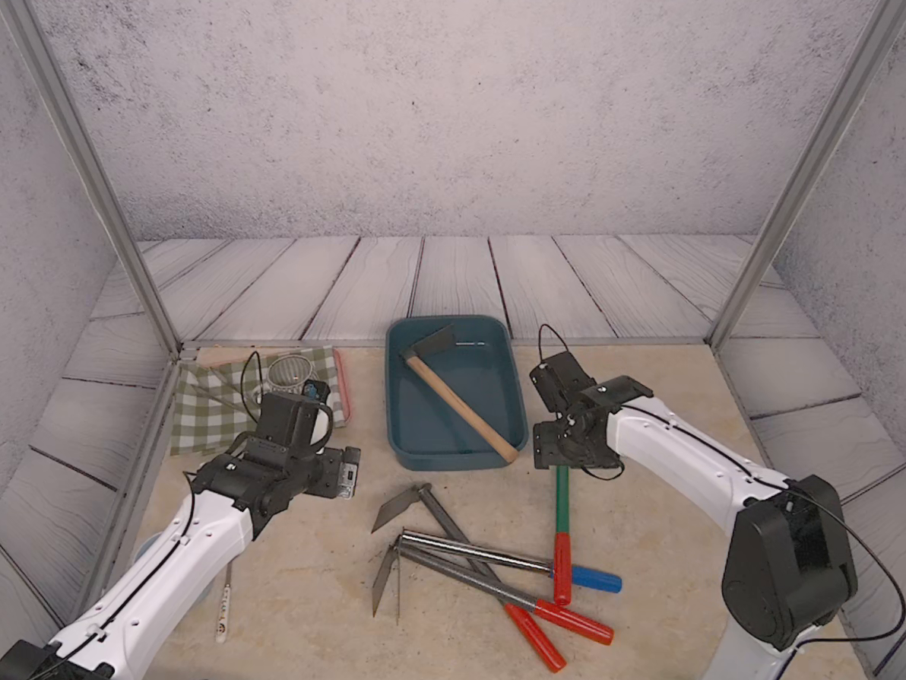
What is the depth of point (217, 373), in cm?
115.7
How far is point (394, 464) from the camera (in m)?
1.025
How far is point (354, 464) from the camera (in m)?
0.751
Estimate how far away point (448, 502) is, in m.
0.991
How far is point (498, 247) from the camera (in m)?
1.103
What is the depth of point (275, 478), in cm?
58.1
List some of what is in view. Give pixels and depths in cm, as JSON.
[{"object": "blue handle metal hoe", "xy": [595, 579], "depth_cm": 86.7}]
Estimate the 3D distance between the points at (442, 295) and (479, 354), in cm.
14.4
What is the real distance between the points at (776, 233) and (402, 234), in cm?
67.6
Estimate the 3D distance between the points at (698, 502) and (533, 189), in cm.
64.8
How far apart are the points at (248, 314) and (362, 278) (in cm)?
26.7
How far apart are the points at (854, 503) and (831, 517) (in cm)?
52.7
